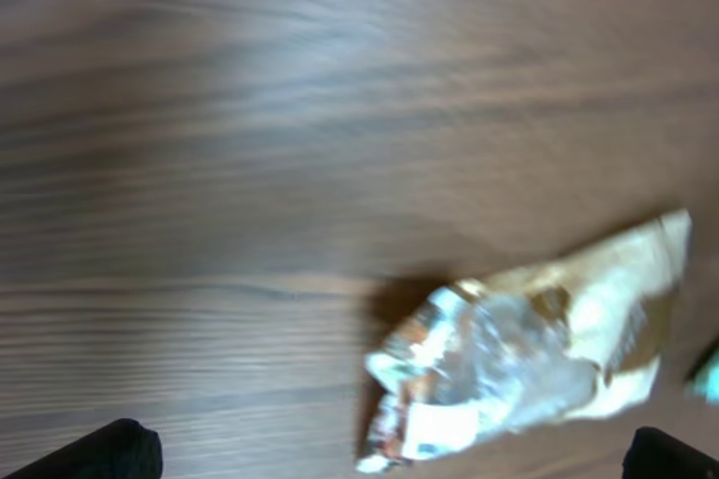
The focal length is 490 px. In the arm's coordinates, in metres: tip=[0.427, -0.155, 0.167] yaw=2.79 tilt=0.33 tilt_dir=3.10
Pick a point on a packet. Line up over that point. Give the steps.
Packet: pixel (525, 349)
Where the gripper would land: (281, 224)
Offset right in the picture ~ 0.129 m
Offset up in the picture ~ -0.073 m
Picture right, in the arm's axes = (cos(yaw), sin(yaw)) = (cos(2.79), sin(2.79)) = (-0.939, 0.344)
Picture up, in the arm's axes = (-sin(yaw), cos(yaw)) = (-0.344, -0.939)
Move = offset right * picture right + offset up * picture up = 0.129 * (-0.939, 0.344) + (-0.073) * (-0.344, -0.939) = (-0.096, 0.113) m
Target = tip + move = (0.427, -0.155) + (-0.096, 0.113) = (0.331, -0.042) m
Length of the move = sqrt((-0.096)**2 + 0.113**2) = 0.148 m
Already lined up (within 0.02 m)? 0.148 >= 0.02, so no
